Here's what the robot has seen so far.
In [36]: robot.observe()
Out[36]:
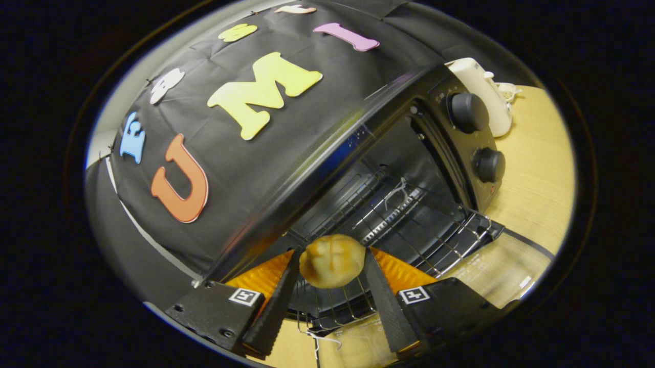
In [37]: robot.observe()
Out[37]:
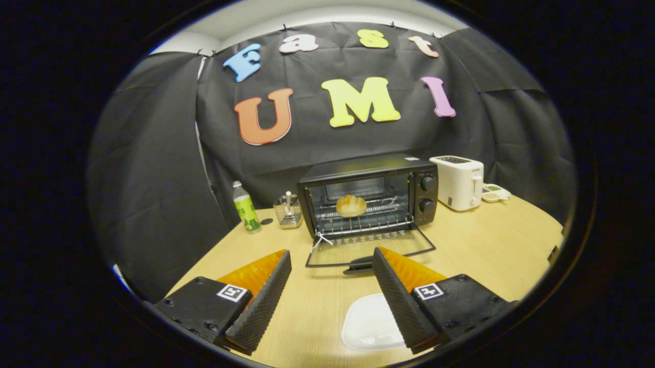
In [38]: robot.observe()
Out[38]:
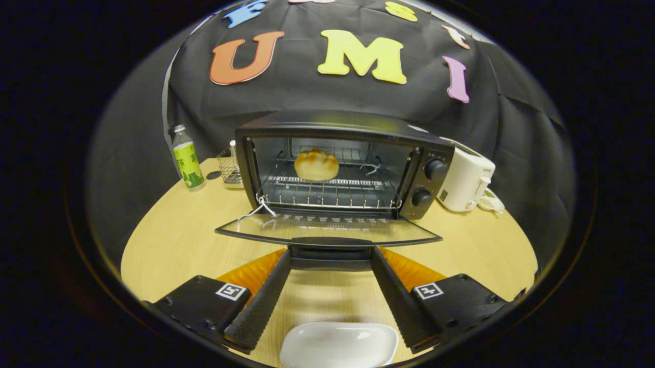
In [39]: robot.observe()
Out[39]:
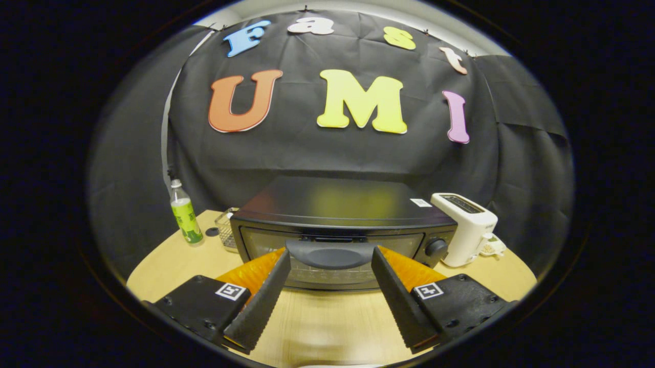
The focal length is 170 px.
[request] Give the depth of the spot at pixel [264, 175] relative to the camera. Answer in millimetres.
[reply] 552
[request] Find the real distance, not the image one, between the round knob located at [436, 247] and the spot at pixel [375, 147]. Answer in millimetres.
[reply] 459
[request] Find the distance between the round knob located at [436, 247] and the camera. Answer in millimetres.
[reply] 193
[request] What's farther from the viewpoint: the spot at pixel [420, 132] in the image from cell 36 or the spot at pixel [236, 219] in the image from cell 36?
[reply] spot at pixel [236, 219] in the image from cell 36
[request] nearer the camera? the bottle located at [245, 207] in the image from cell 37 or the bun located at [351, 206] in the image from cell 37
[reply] bun
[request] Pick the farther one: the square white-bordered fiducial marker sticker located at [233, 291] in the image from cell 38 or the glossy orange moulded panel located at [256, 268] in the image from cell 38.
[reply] glossy orange moulded panel
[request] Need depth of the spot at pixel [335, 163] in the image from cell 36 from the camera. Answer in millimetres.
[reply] 83
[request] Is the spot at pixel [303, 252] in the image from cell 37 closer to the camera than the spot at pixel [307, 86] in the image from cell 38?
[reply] Yes
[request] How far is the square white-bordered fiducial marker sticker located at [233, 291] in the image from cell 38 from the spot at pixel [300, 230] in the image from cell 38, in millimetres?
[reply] 220
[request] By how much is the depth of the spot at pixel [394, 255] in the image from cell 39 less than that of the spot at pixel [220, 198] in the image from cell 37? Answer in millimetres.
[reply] 680
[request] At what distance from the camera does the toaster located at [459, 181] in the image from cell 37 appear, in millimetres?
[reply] 374
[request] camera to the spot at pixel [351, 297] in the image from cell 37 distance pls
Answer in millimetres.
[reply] 230
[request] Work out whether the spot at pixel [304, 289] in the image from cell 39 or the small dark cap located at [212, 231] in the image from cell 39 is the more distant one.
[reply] small dark cap located at [212, 231] in the image from cell 39
